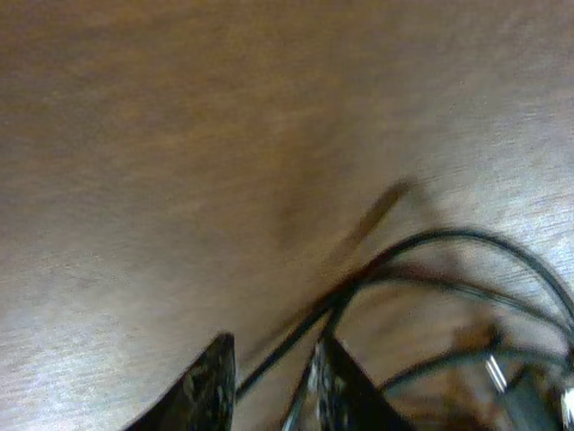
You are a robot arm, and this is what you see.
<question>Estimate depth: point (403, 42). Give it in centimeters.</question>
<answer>9.8 centimeters</answer>
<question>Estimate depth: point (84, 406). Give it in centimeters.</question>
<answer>13.1 centimeters</answer>
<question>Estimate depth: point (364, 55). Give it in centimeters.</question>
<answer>9.9 centimeters</answer>
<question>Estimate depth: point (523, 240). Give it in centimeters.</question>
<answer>12.3 centimeters</answer>
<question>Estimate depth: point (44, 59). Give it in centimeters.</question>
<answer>9.2 centimeters</answer>
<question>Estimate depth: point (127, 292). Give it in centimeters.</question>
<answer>11.7 centimeters</answer>
